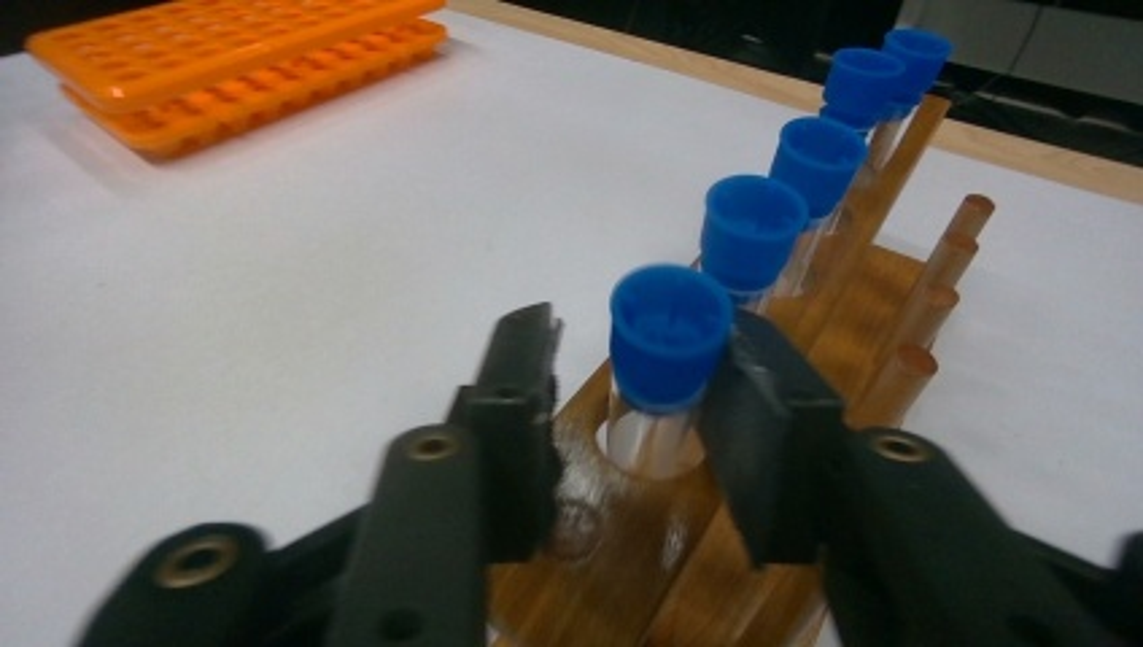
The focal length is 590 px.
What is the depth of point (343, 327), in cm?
25.2
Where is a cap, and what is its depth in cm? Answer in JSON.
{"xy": [863, 79], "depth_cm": 13.1}
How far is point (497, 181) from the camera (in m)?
0.334
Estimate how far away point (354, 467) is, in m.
0.204
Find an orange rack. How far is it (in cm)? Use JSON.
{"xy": [184, 71], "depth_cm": 33.4}
